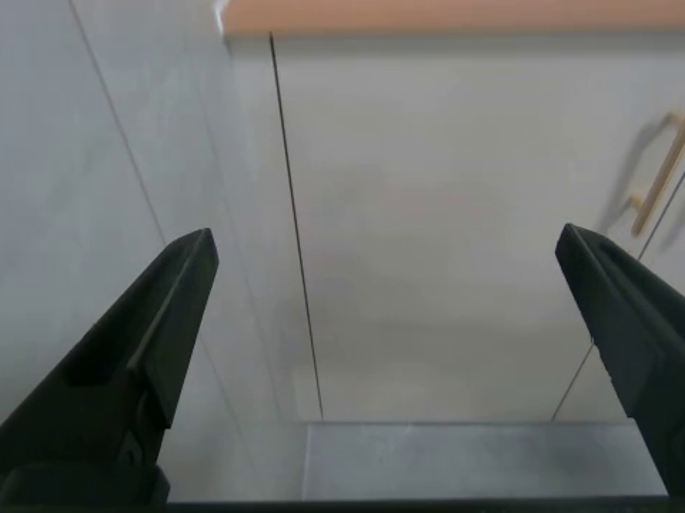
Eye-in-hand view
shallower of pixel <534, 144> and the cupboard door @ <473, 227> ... Pixel <534, 144>.
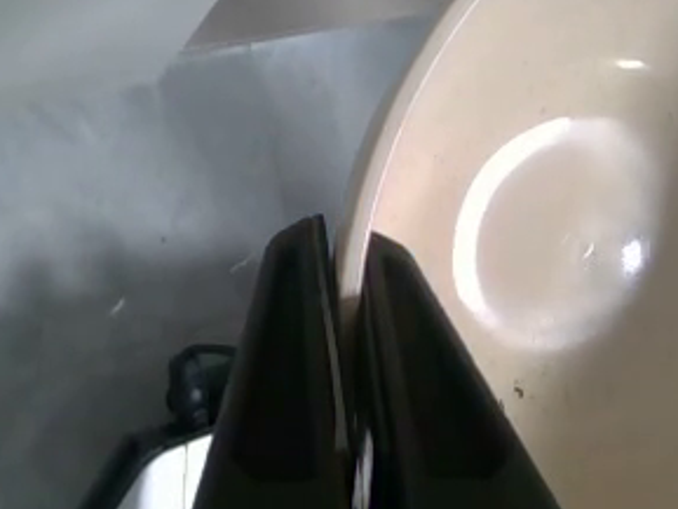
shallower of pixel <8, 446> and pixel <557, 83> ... Pixel <557, 83>.
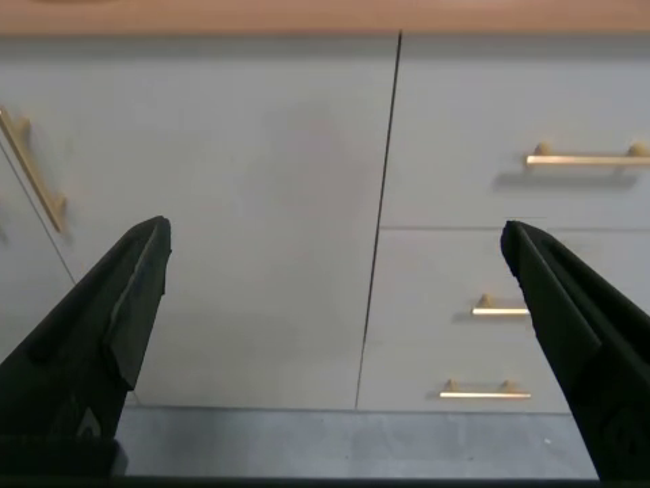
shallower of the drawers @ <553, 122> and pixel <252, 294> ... The drawers @ <553, 122>.
